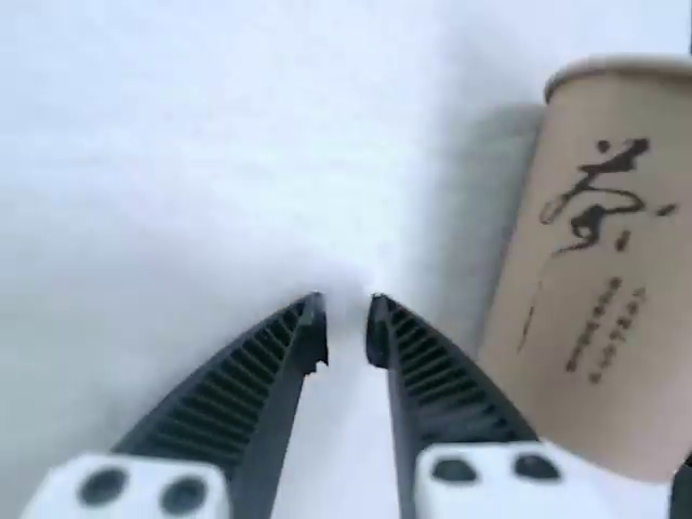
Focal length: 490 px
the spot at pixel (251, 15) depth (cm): 12.5
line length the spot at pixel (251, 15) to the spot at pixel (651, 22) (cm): 16.5
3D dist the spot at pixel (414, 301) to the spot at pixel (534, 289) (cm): 3.9
